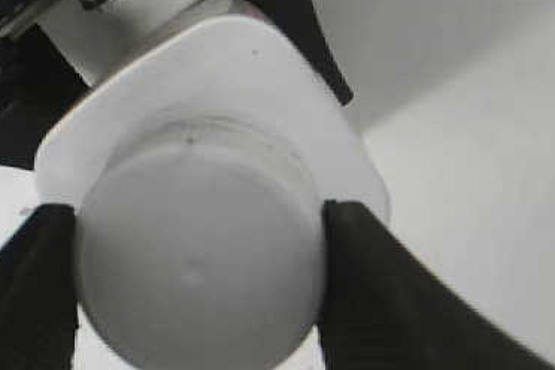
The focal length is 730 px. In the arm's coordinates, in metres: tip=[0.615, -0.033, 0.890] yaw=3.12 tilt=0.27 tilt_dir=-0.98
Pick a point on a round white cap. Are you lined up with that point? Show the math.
Round white cap: at (197, 258)
Going straight down, the gripper lands at: (201, 258)
Offset right in the image ≈ 0.002 m
Offset up in the image ≈ 0.006 m
Image right, in the arm's axes = (cos(yaw), sin(yaw)) = (cos(3.12), sin(3.12)) = (-1.000, 0.022)
Image up, in the arm's axes = (-sin(yaw), cos(yaw)) = (-0.022, -1.000)
Move = offset right * image right + offset up * image up = 0.002 * (-1.000, 0.022) + 0.006 * (-0.022, -1.000) = (-0.002, -0.006) m
Target = tip + move = (0.615, -0.033) + (-0.002, -0.006) = (0.613, -0.039) m
Distance to move = sqrt((-0.002)^2 + (-0.006)^2) = 0.006 m
Lined up (within 0.02 m)? 0.006 < 0.02, so yes
